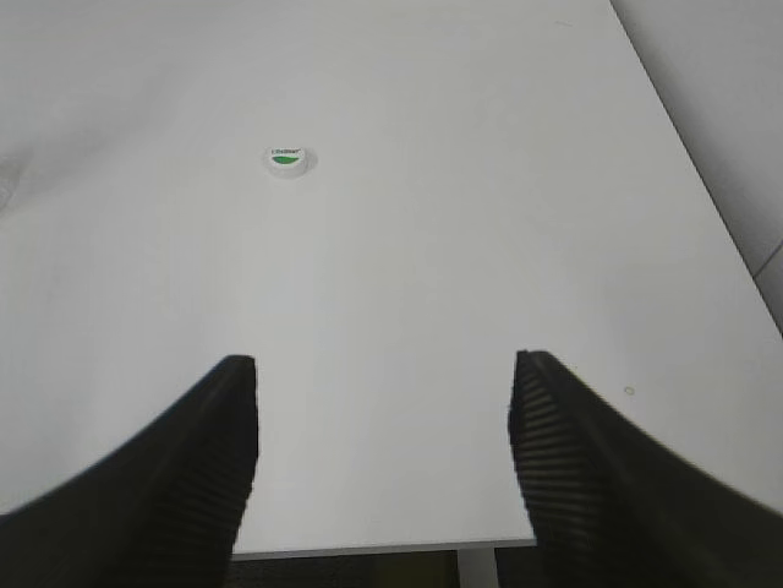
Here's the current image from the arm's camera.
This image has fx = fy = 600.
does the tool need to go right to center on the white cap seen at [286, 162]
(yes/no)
no
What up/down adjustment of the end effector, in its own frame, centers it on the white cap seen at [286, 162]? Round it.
down 5cm
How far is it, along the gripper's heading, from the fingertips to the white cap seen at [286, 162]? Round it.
about 37cm
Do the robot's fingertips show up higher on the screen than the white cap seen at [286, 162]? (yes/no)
no
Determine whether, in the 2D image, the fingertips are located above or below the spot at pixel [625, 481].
above
